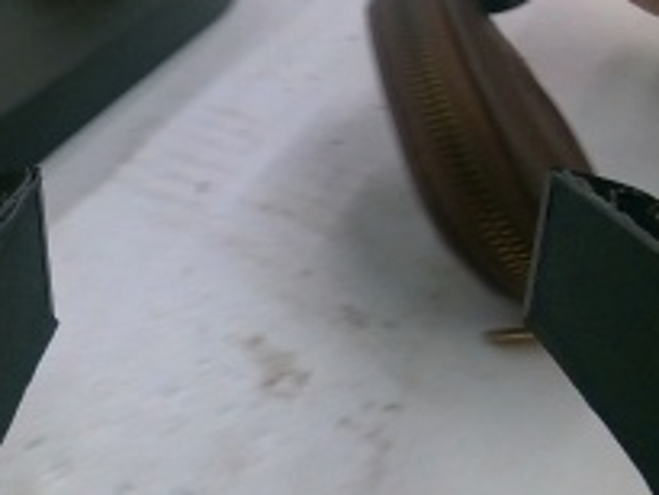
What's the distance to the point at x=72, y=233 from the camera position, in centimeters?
21.4 centimeters
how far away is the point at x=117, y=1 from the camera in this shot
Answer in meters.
0.324 meters
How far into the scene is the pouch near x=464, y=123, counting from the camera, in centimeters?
19.1 centimeters
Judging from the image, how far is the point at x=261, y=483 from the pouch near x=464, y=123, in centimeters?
10.5 centimeters
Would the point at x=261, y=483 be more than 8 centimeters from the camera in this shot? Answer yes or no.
Yes
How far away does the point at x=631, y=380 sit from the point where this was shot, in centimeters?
9.1 centimeters
